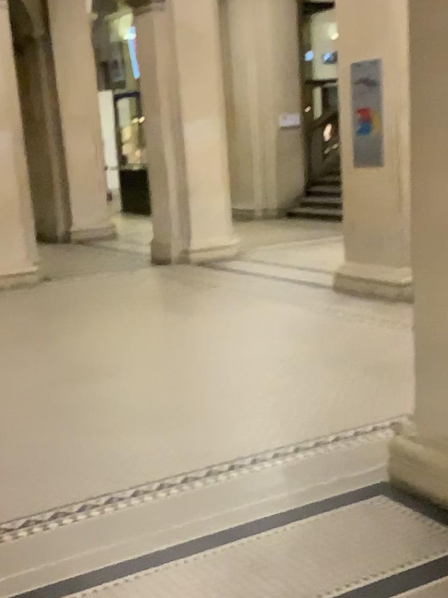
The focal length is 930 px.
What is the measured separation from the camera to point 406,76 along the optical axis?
374cm

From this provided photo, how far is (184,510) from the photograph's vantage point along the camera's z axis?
388cm

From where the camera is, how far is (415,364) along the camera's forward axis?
3.88 metres

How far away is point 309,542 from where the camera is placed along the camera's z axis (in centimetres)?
351

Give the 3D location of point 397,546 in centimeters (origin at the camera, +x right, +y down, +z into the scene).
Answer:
(65, 92, 343)

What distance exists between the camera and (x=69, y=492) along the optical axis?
4.15 meters

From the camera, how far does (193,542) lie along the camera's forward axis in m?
3.57

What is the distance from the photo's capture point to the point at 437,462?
3.79 metres

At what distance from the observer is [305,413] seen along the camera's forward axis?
496 centimetres

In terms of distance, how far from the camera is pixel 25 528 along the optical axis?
381cm
